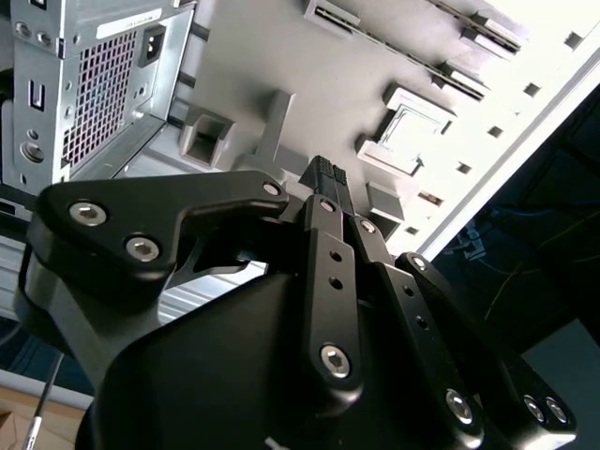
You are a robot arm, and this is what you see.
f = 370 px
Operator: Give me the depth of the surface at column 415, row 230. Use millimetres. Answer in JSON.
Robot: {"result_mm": 384}
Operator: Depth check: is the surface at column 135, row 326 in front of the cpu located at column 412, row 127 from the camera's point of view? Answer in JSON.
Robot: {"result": true}
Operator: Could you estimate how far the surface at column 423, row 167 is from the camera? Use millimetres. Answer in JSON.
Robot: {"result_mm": 320}
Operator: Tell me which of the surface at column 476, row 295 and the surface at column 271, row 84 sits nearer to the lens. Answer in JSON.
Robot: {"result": "surface at column 271, row 84"}
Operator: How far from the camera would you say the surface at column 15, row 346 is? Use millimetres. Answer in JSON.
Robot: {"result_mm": 1677}
